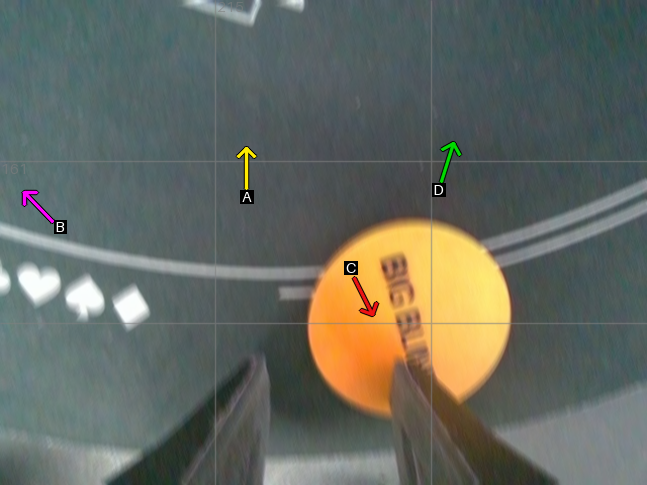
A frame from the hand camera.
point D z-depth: 90 millimetres
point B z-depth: 87 millimetres
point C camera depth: 93 millimetres
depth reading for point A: 87 millimetres
